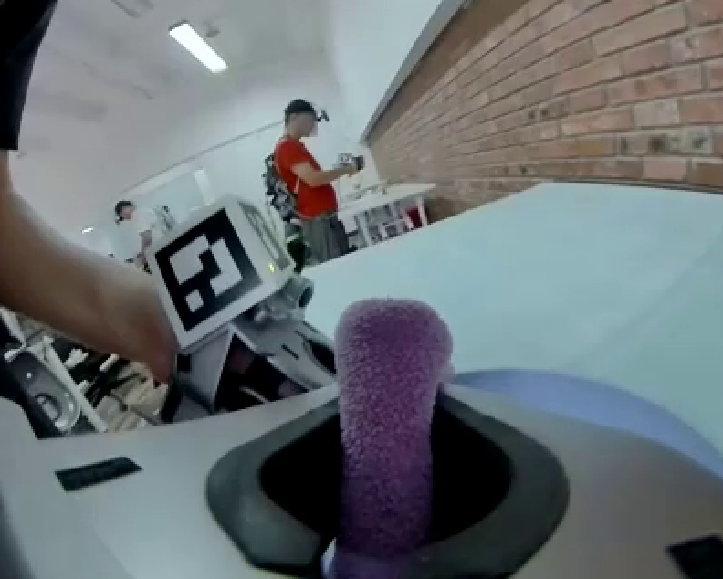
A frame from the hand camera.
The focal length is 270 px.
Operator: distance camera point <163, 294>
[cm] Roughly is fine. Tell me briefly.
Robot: Estimated at 13 cm.
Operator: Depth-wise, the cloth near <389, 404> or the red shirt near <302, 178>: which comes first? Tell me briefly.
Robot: The cloth.
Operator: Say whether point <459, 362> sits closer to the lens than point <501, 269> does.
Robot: Yes.
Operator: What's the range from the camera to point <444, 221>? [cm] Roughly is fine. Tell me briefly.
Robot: Estimated at 66 cm.
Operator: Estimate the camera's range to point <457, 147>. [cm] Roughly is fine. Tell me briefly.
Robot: 119 cm or so.
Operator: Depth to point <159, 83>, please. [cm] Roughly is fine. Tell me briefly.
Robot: 278 cm, roughly.
